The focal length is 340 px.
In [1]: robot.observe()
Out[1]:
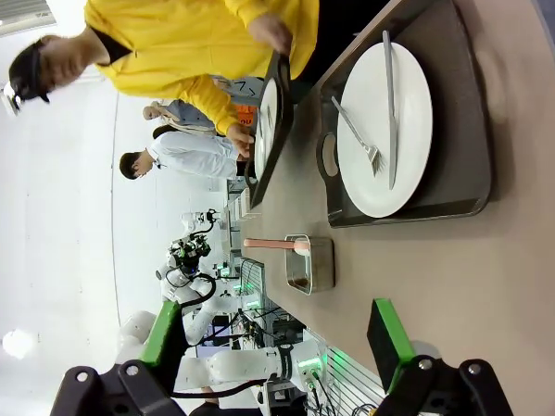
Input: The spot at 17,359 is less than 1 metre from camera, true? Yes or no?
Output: No.
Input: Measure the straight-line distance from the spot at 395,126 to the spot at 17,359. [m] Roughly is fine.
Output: 5.4
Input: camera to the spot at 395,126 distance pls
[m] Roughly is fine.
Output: 0.4
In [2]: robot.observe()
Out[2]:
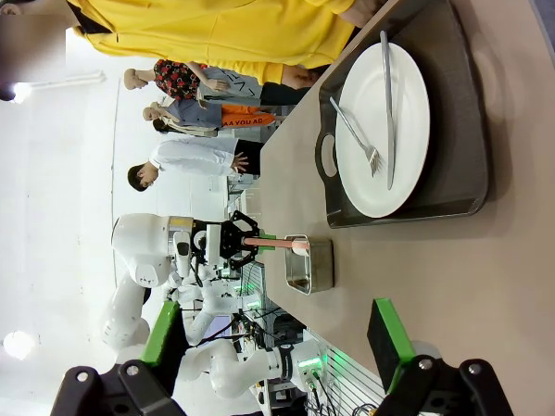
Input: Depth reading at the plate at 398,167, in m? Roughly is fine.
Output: 0.4
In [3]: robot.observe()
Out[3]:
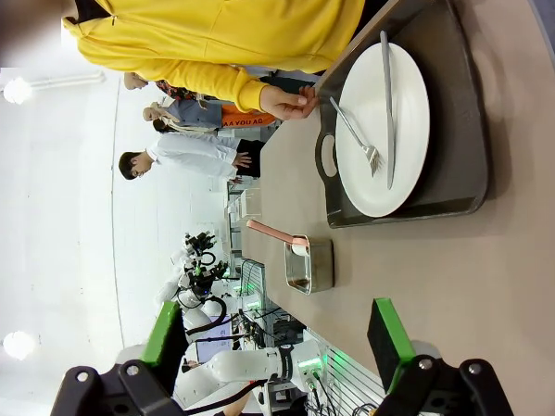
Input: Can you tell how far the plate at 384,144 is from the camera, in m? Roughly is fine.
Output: 0.5
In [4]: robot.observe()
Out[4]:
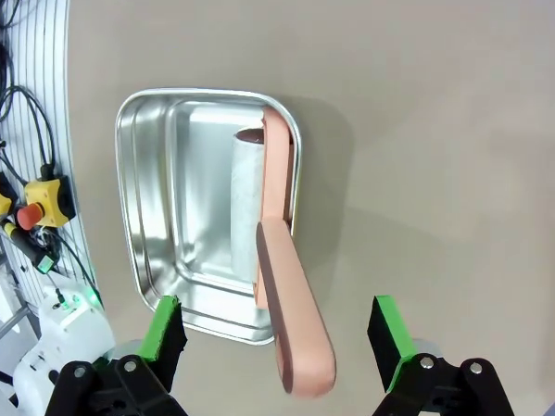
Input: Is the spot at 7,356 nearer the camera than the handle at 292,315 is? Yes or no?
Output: No.
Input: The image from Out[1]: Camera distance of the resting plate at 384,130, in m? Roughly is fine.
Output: 0.5
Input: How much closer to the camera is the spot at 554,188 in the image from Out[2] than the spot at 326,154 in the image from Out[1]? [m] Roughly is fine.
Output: 0.5
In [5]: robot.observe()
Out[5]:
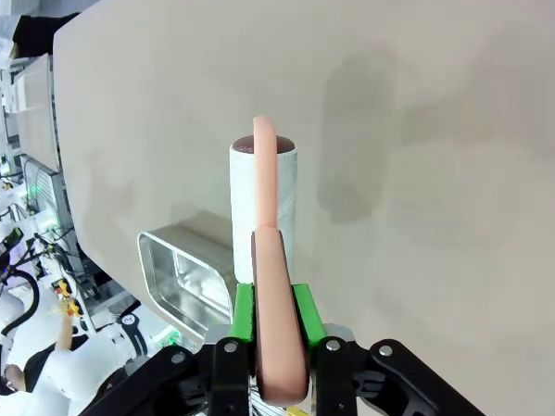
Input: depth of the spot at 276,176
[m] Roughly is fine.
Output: 0.2
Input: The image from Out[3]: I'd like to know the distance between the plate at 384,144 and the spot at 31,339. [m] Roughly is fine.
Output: 5.0
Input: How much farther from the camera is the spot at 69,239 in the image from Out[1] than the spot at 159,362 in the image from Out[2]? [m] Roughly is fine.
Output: 3.7
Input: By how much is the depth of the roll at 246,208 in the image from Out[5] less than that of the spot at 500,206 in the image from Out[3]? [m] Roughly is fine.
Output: 0.1
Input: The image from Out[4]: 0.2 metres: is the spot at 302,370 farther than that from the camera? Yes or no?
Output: No.
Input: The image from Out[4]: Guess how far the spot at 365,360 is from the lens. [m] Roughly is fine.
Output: 0.3
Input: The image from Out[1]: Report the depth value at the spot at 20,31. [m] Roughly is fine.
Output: 3.2
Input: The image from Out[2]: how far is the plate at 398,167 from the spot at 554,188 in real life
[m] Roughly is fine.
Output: 0.2
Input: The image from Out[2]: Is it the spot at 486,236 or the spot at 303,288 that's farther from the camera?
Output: spot at 303,288
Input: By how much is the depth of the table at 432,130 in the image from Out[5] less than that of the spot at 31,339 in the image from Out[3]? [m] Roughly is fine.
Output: 3.3
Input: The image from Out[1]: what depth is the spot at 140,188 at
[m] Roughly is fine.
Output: 4.1
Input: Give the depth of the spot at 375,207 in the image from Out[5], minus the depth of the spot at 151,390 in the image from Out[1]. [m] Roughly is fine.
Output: 0.2
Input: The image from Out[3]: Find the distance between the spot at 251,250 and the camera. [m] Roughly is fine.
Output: 2.8
